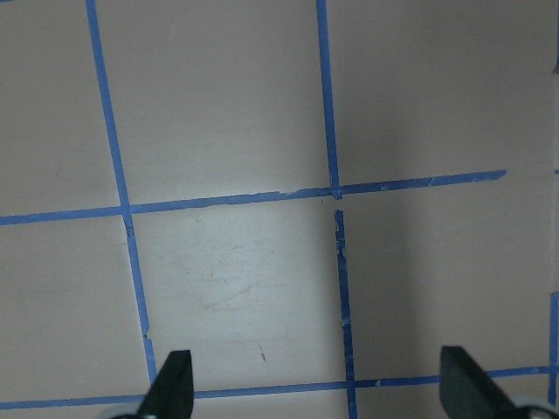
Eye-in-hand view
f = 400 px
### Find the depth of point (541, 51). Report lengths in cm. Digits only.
41.9

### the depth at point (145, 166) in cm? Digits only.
45.5

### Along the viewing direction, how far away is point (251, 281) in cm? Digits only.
47.5

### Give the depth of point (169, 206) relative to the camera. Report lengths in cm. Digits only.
46.2

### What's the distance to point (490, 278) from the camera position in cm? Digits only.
46.5

